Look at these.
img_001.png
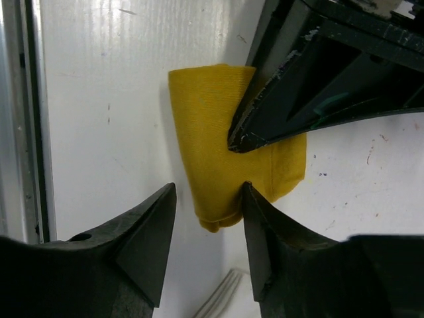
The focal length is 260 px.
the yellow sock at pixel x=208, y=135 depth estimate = 13.8 cm
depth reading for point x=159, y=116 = 15.9 cm
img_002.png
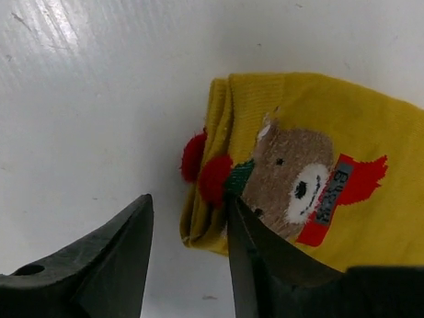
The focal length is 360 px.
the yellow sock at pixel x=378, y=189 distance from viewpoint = 15.7 cm
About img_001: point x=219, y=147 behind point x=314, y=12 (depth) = 6.1 cm
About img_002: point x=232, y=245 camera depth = 12.7 cm
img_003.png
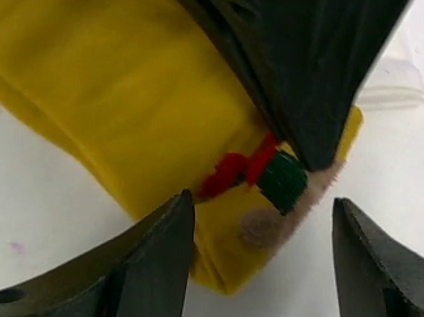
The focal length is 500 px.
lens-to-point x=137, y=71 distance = 18.9 cm
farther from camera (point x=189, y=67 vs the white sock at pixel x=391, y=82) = the white sock at pixel x=391, y=82
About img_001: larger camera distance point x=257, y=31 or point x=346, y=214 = point x=346, y=214
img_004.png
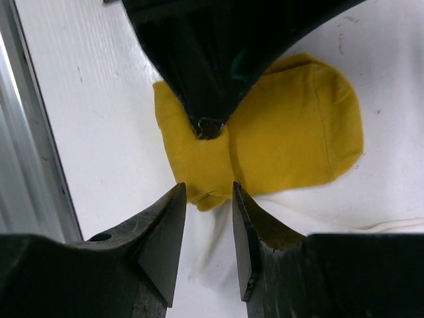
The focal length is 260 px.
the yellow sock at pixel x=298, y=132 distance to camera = 17.6 cm
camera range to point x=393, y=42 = 16.6 cm
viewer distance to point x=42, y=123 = 19.7 cm
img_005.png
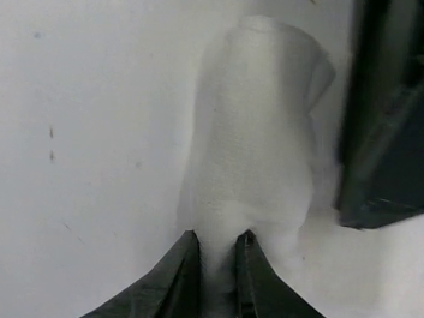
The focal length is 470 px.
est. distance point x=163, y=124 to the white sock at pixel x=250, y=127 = 2.9 cm
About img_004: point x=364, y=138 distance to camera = 17.9 cm
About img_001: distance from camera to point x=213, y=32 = 15.2 cm
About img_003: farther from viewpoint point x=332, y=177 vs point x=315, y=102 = point x=332, y=177
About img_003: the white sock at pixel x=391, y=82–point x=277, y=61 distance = 12.0 cm
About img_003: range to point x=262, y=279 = 19.6 cm
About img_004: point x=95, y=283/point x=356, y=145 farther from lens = point x=356, y=145
